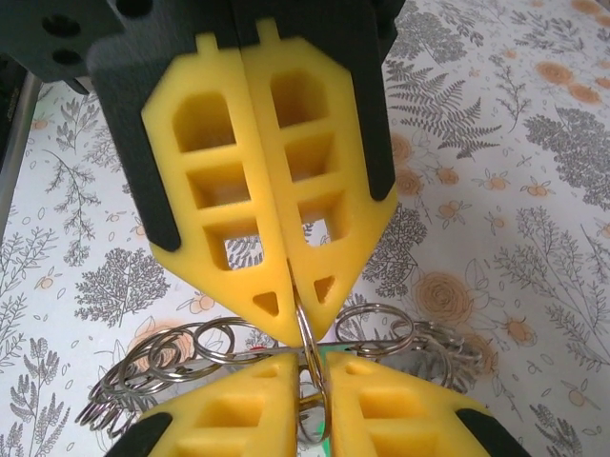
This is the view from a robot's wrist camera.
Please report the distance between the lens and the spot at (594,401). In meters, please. around 0.231 m
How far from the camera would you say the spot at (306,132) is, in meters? around 0.074 m
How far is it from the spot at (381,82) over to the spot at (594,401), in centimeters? around 26.6 cm
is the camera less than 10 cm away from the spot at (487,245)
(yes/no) no
